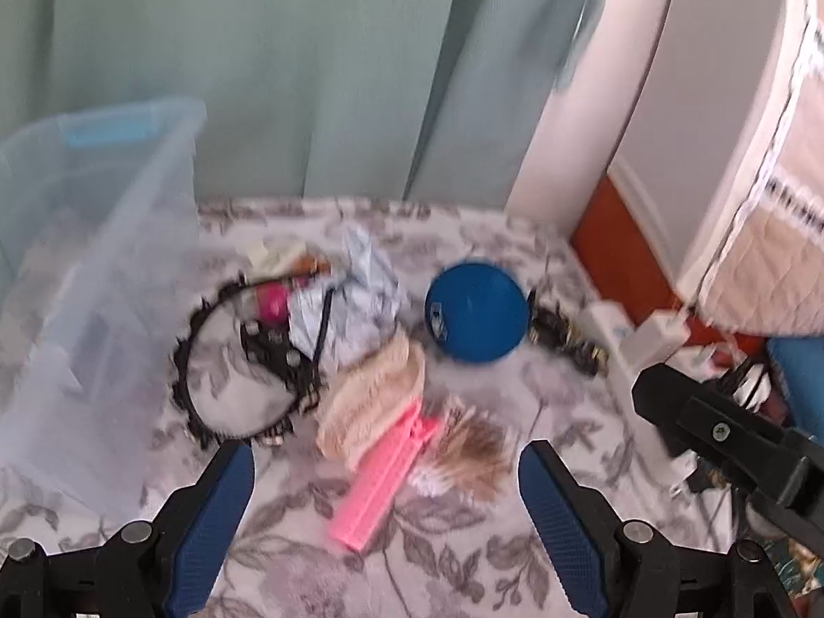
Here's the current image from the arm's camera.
Sweeping your eyes across this photo in one direction, from which side, right or left, should you start so that the black spiky headband is seen before the pink comb?
left
A curtain drawn across the picture starting from the left side would cover which first, the blue ball or the black spiky headband?
the black spiky headband
If someone viewed this photo upside down, would the pink comb look higher than the blue ball to them?
yes
